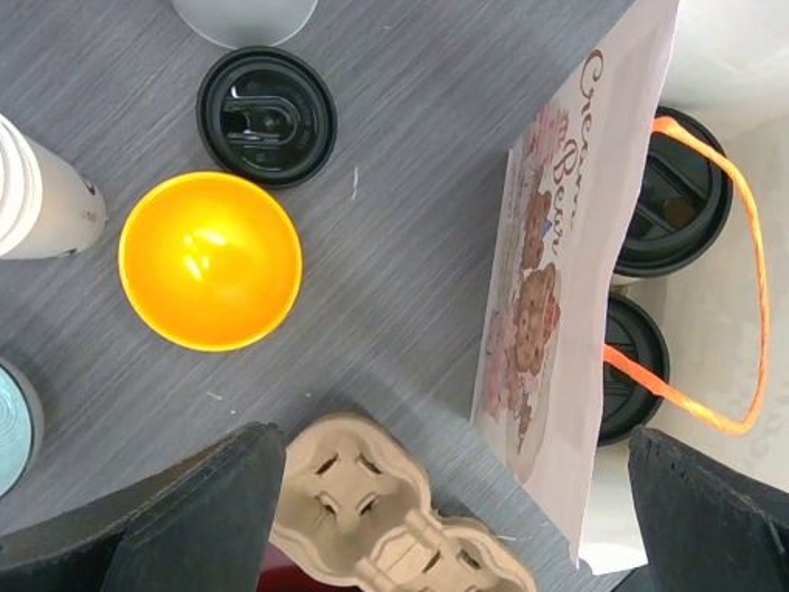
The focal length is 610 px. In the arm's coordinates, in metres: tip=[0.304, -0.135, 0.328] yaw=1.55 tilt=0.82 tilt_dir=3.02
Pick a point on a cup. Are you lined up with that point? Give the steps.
Cup: pixel (34, 208)
Spot straight below the gripper: (415, 359)
Error right in the image ≈ -0.203 m
Error up in the image ≈ 0.089 m
Image right, in the arm's axes = (cos(yaw), sin(yaw)) = (cos(1.55), sin(1.55)) = (0.021, 1.000)
Image up, in the arm's axes = (-sin(yaw), cos(yaw)) = (-1.000, 0.021)
Move = error right × image right + error up × image up = -0.203 × (0.021, 1.000) + 0.089 × (-1.000, 0.021) = (-0.093, -0.201) m
Target = tip + move = (0.304, -0.135) + (-0.093, -0.201) = (0.211, -0.336) m
Distance to move = √((-0.093)² + (-0.201)²) = 0.221 m
Lined up (within 0.02 m)? 0.221 ≥ 0.02, so no
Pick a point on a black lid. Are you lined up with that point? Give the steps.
Black lid: pixel (265, 104)
Spot straight below the gripper: (415, 359)
Error right in the image ≈ -0.096 m
Error up in the image ≈ 0.167 m
Image right, in the arm's axes = (cos(yaw), sin(yaw)) = (cos(1.55), sin(1.55)) = (0.021, 1.000)
Image up, in the arm's axes = (-sin(yaw), cos(yaw)) = (-1.000, 0.021)
Move = error right × image right + error up × image up = -0.096 × (0.021, 1.000) + 0.167 × (-1.000, 0.021) = (-0.169, -0.092) m
Target = tip + move = (0.304, -0.135) + (-0.169, -0.092) = (0.135, -0.227) m
Distance to move = √((-0.169)² + (-0.092)²) = 0.192 m
Lined up (within 0.02 m)? 0.192 ≥ 0.02, so no
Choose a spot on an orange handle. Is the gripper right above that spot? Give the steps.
Orange handle: pixel (664, 124)
Spot straight below the gripper: (415, 359)
Error right in the image ≈ 0.072 m
Error up in the image ≈ 0.092 m
Image right, in the arm's axes = (cos(yaw), sin(yaw)) = (cos(1.55), sin(1.55)) = (0.021, 1.000)
Image up, in the arm's axes = (-sin(yaw), cos(yaw)) = (-1.000, 0.021)
Move = error right × image right + error up × image up = 0.072 × (0.021, 1.000) + 0.092 × (-1.000, 0.021) = (-0.090, 0.074) m
Target = tip + move = (0.304, -0.135) + (-0.090, 0.074) = (0.214, -0.061) m
Distance to move = √((-0.090)² + 0.074²) = 0.117 m
Lined up (within 0.02 m)? 0.117 ≥ 0.02, so no
